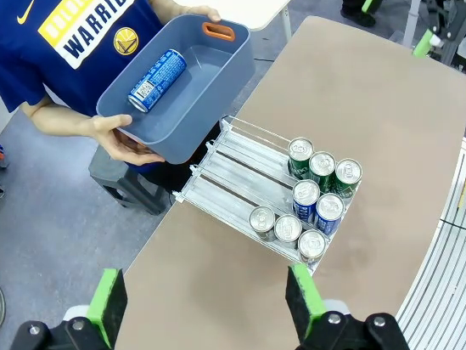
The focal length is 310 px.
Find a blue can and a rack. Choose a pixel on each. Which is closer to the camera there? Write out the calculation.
Blue can: at (168, 68), depth ≈ 57.2 cm
Rack: at (242, 174), depth ≈ 74.7 cm
Comparison: 57.2 < 74.7
Closer: blue can
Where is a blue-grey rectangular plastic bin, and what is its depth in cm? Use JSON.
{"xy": [216, 50], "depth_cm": 60.9}
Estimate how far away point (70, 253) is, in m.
1.85
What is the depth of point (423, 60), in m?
0.71
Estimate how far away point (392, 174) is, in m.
0.64
